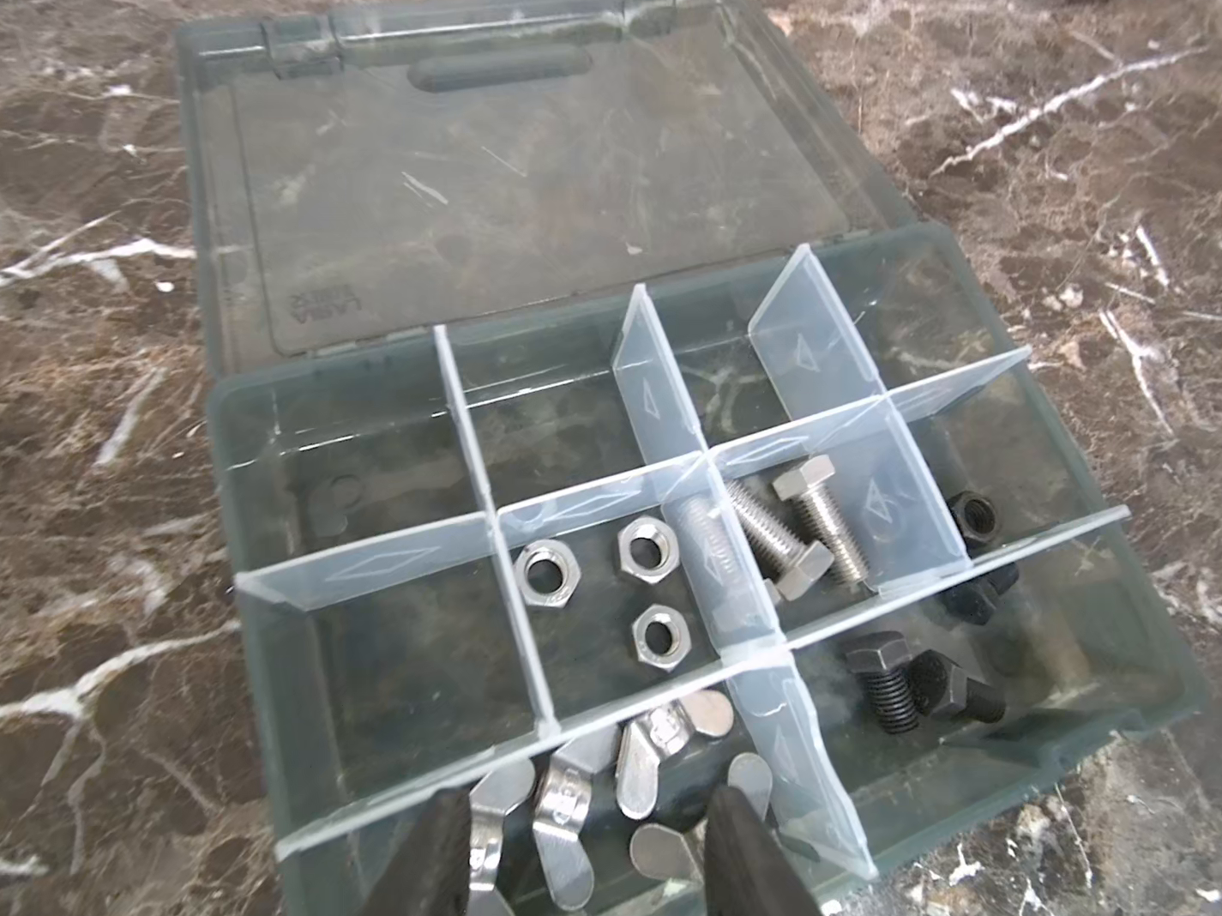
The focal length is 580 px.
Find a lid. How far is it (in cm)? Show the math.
Pixel: (448, 159)
Endpoints: (194, 203), (803, 69)
Span in pixels = √((803 - 194)² + (203 - 69)²) = 624 px
True span ≈ 31.8 cm
Depth = focal length × true span / span in pixels = 580 × 31.8 / 624 = 29.6 cm
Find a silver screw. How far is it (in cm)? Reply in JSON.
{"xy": [802, 484], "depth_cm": 23.3}
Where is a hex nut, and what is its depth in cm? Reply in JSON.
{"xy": [647, 527], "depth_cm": 23.0}
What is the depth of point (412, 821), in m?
0.20
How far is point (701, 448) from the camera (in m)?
0.19
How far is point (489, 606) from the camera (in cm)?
22.3
